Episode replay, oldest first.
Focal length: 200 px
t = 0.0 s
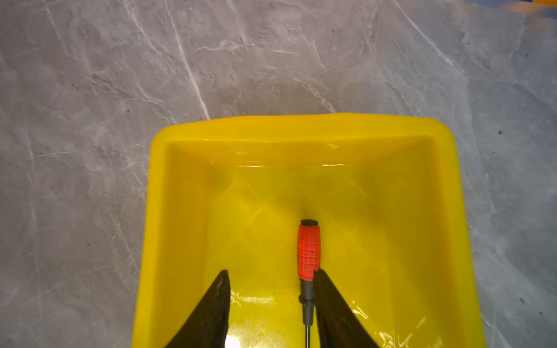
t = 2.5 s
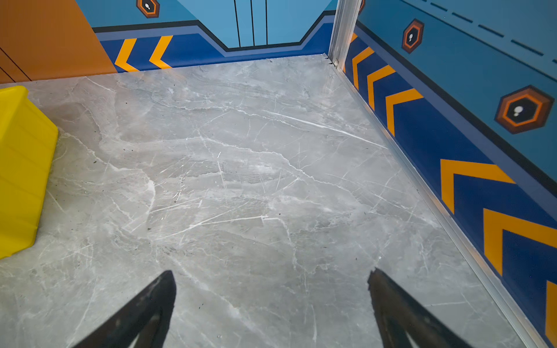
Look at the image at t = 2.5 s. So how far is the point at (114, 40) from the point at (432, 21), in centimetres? 63.9 cm
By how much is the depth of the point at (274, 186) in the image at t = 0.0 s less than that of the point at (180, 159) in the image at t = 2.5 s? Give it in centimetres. 12.8 cm
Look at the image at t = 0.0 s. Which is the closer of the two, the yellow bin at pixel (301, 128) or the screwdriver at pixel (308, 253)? the yellow bin
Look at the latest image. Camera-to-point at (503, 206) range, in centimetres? 24.0 cm
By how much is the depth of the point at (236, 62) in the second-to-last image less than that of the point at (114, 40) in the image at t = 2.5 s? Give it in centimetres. 24.0 cm
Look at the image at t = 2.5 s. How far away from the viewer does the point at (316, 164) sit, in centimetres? 30.5 cm
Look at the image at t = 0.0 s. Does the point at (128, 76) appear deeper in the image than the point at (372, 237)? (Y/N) Y
